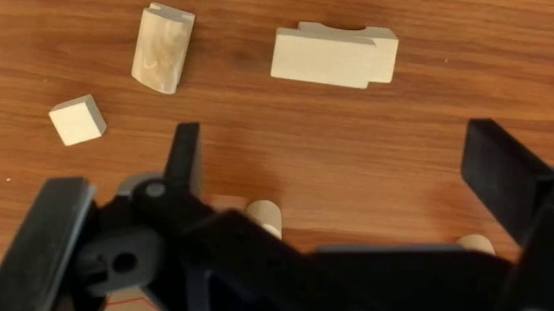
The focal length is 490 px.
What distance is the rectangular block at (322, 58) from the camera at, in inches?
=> The camera is 12 in from the rectangular block at (322, 58).
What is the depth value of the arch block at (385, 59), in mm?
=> Maybe 306 mm.
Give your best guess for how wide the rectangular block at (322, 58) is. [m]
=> 0.03 m or so.
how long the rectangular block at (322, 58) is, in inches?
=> About 2 in.
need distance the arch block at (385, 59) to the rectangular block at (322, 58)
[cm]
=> They're about 4 cm apart.
